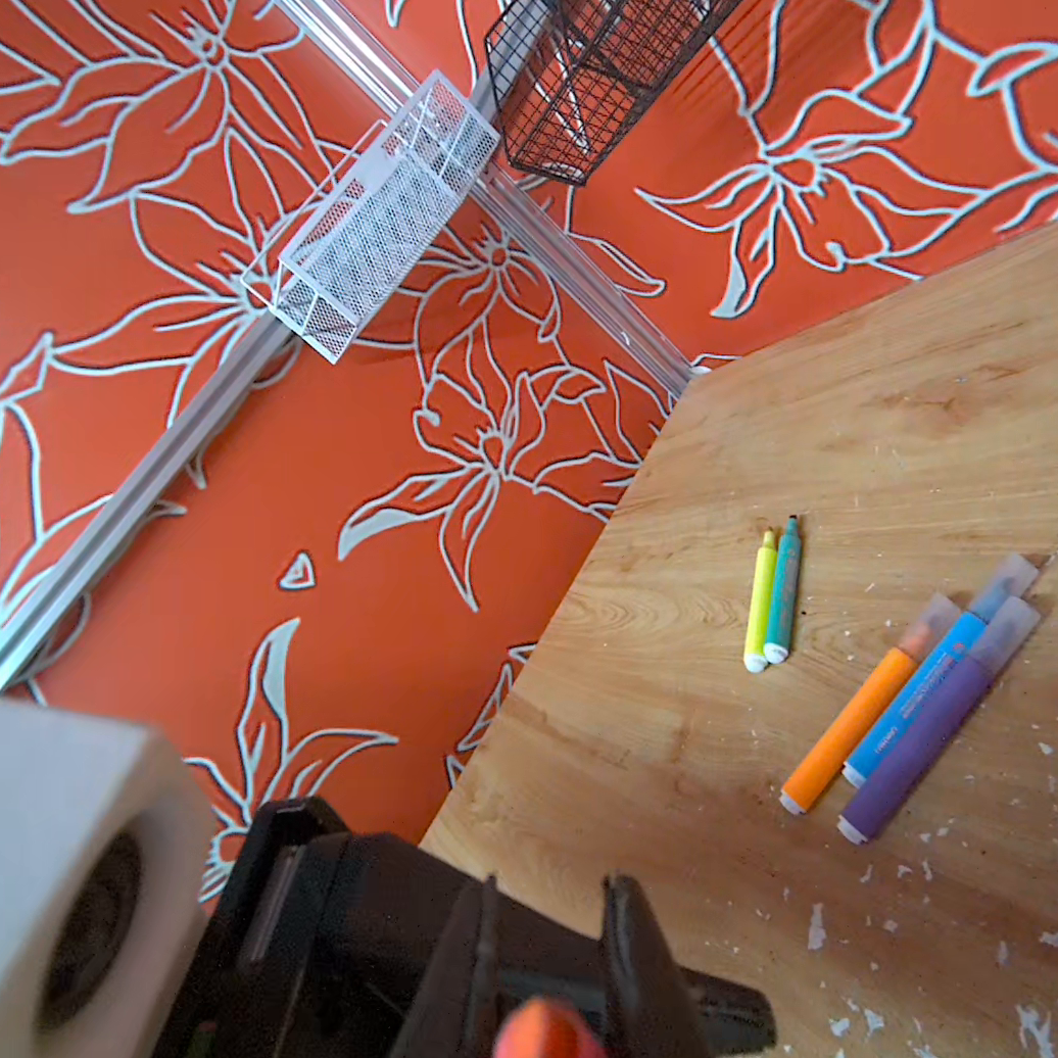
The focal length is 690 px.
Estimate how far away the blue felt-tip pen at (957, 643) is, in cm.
32.8
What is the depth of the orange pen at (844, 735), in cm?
34.8
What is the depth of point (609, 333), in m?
0.914
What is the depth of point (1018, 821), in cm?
28.1
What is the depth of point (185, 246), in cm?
71.3
